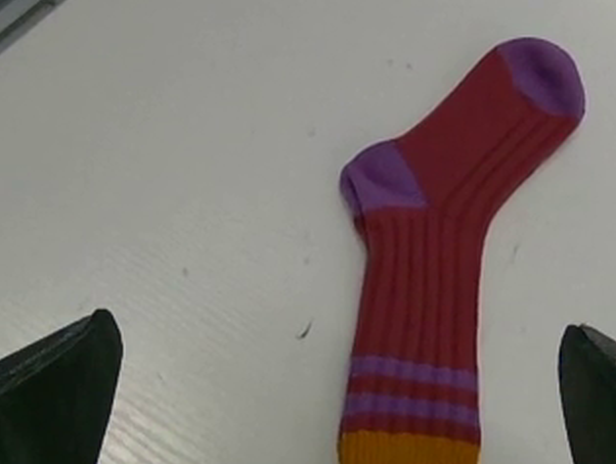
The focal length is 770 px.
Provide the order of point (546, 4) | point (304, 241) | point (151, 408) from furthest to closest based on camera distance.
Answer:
point (546, 4), point (304, 241), point (151, 408)

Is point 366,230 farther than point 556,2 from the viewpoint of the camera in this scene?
No

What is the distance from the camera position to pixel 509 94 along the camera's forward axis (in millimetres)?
495

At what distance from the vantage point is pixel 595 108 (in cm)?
53.0

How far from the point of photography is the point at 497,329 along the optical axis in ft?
1.44

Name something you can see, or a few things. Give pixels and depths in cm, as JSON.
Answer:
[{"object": "magenta sock", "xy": [440, 271], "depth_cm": 43.1}]

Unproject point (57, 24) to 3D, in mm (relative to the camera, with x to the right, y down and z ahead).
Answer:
(-142, -118, 450)

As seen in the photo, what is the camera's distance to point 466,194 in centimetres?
45.9

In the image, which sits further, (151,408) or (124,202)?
(124,202)

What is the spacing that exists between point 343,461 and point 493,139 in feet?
0.73

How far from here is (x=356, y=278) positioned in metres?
0.43

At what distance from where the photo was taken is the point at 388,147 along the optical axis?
0.46m

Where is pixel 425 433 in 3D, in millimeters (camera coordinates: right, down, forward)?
(60, 103, 386)

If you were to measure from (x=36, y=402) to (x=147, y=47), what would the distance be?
372 millimetres

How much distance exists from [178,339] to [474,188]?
0.20 meters

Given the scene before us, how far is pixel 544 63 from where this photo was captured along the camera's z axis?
503 mm

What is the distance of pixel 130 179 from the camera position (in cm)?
42.2

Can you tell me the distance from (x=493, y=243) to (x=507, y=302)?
0.04 m
